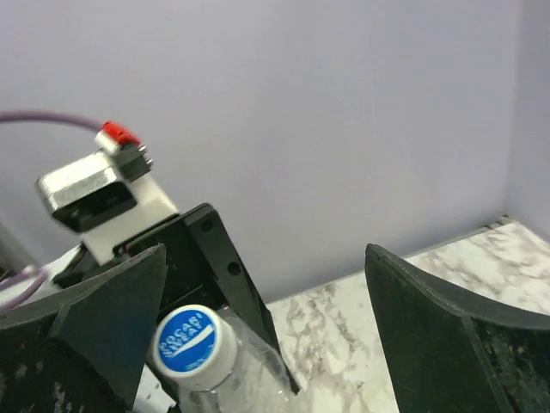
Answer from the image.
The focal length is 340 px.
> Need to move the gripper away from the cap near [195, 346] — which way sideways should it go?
right
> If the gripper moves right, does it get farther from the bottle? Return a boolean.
true
